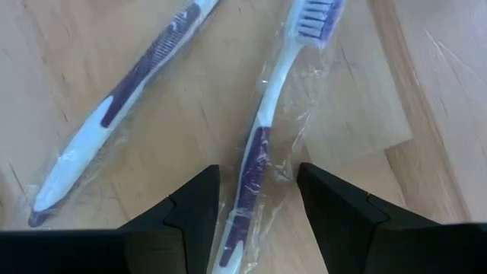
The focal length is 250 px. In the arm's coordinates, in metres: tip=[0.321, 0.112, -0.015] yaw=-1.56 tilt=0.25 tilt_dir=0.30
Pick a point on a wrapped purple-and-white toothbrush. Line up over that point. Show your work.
Wrapped purple-and-white toothbrush: at (259, 144)
Going straight down, the gripper lands at: (266, 177)
Gap right in the image: about -0.003 m
Gap up in the image: about 0.016 m
Image right, in the arm's axes = (cos(yaw), sin(yaw)) = (cos(-1.56), sin(-1.56)) = (0.011, -1.000)
Image up, in the arm's axes = (-sin(yaw), cos(yaw)) = (1.000, 0.011)
Move = gap right * image right + gap up * image up = -0.003 * (0.011, -1.000) + 0.016 * (1.000, 0.011) = (0.016, 0.003) m
New position = tip + move = (0.321, 0.112) + (0.016, 0.003) = (0.337, 0.115) m
Distance to move = sqrt(0.016^2 + 0.003^2) = 0.016 m
Lined up already (within 0.02 m)? 0.016 < 0.02, so yes
